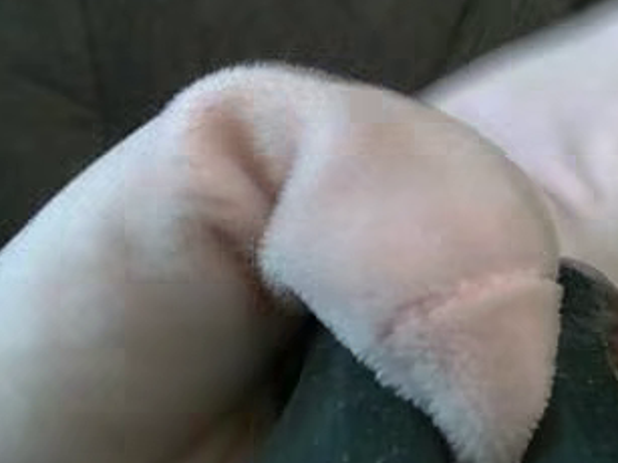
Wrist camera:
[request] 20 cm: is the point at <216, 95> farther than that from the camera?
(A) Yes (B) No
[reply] (B) No
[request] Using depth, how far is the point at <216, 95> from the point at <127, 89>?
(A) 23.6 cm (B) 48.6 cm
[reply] (B) 48.6 cm
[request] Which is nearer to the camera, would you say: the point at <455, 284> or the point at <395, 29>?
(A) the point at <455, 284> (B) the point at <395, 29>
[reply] (A) the point at <455, 284>
